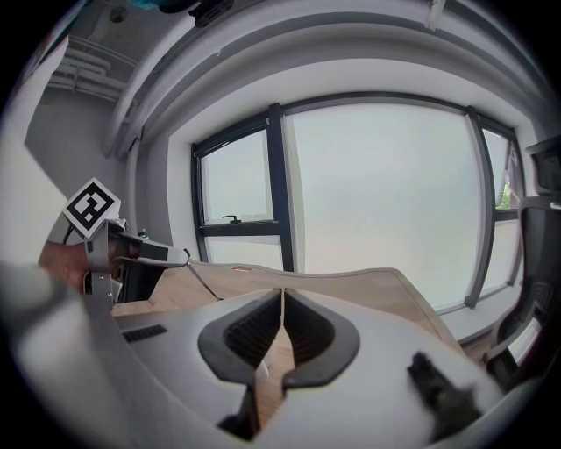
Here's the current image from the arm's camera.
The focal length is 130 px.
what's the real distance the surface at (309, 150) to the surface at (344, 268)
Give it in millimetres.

around 850 mm

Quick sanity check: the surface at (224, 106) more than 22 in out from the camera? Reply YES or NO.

YES

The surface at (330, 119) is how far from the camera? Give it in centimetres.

around 75.0 cm

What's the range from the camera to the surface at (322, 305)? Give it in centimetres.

around 7.7 cm

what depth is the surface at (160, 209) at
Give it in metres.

around 0.957 m

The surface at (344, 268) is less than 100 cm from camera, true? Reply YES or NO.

YES

